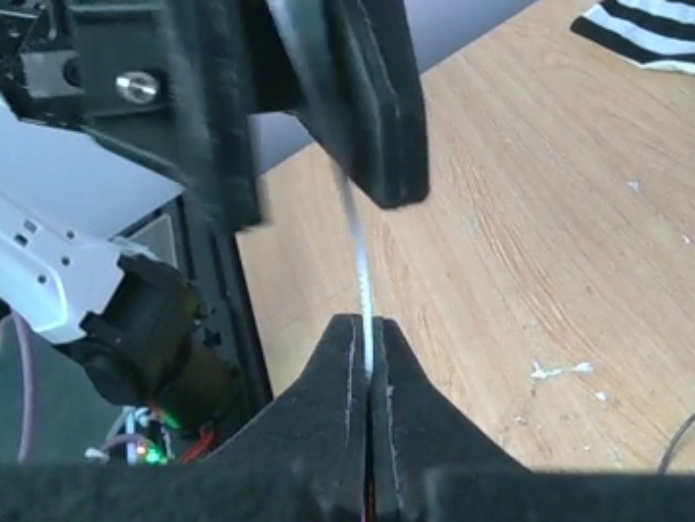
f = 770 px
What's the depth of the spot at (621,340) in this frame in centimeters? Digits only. 47.4
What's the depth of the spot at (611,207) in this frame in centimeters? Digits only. 54.6
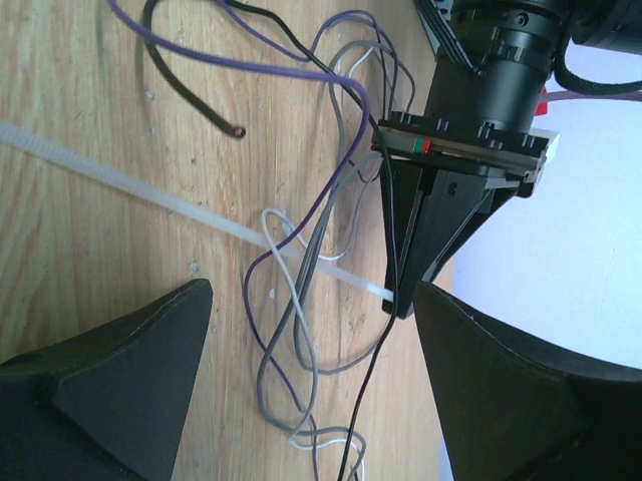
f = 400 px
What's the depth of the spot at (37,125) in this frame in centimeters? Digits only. 10.0
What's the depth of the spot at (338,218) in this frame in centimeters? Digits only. 25.9
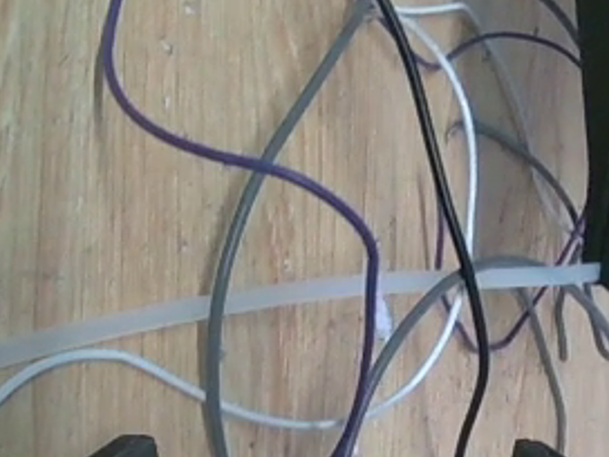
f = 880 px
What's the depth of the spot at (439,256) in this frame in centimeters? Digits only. 26.5
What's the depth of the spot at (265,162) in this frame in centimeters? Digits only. 20.5
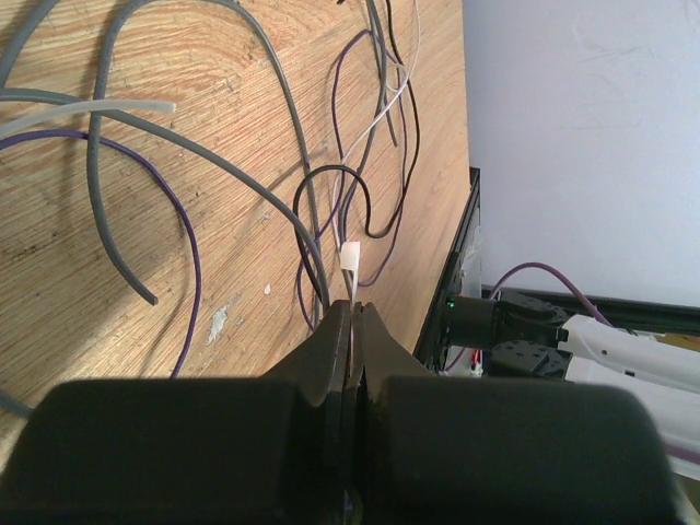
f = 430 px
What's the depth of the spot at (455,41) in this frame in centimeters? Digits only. 50.7
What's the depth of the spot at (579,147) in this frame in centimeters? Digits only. 65.1
